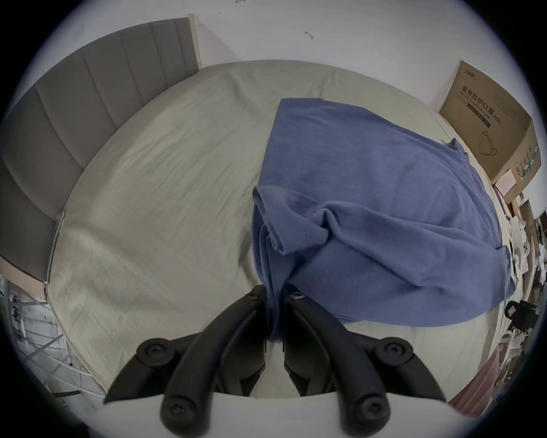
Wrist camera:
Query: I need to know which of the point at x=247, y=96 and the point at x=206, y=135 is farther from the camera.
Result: The point at x=247, y=96, I'd say.
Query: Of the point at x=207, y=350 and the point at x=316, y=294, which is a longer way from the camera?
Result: Looks like the point at x=316, y=294.
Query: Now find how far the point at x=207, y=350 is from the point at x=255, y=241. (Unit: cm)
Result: Estimated: 9.0 centimetres.
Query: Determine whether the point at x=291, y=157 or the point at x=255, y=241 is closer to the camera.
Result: The point at x=255, y=241, I think.
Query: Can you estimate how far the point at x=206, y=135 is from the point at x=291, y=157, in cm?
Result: I get 12.9 centimetres.
